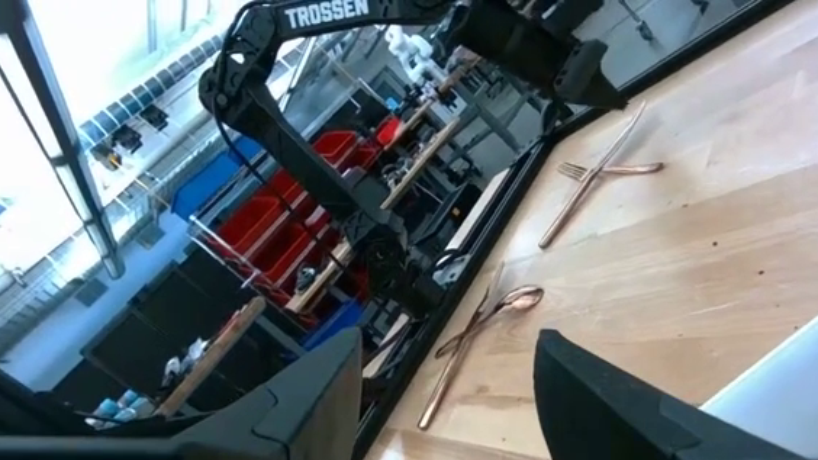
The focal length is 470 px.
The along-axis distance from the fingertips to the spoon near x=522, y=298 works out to 351 mm.
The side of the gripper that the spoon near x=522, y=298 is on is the right.
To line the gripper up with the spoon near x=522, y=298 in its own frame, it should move 115 mm to the right and 150 mm down.
